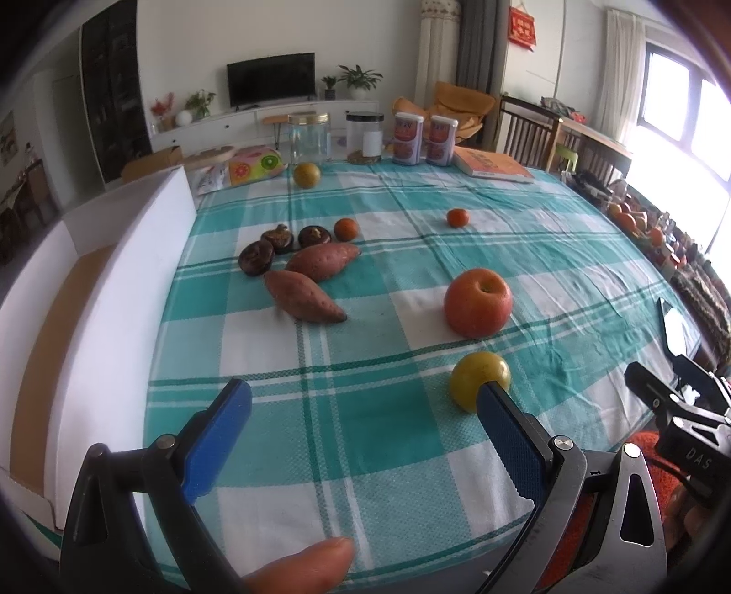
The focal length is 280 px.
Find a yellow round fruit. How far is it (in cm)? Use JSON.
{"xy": [478, 368], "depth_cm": 19.4}
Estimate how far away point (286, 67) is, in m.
1.919
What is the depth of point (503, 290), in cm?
23.6
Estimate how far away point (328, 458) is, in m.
0.184
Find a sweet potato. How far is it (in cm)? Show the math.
Pixel: (295, 294)
Endpoints: (267, 272), (334, 322)
Size in pixels = sqrt((334 - 267)^2 + (322 - 272)^2) = 84 px
Real size ≈ 8.2 cm
Distance from the camera = focal length * real size / size in pixels = 280 * 8.2 / 84 = 27.3 cm
